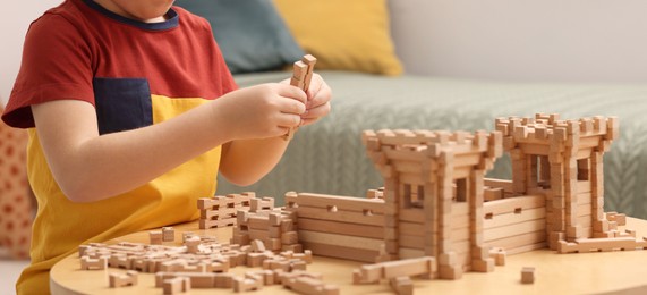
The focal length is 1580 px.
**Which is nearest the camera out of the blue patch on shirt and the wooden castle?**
The wooden castle is nearer the lens.

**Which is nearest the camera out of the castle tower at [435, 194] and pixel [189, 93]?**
The castle tower at [435, 194] is nearer the lens.

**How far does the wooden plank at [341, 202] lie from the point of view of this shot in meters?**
Maybe 1.88 m.

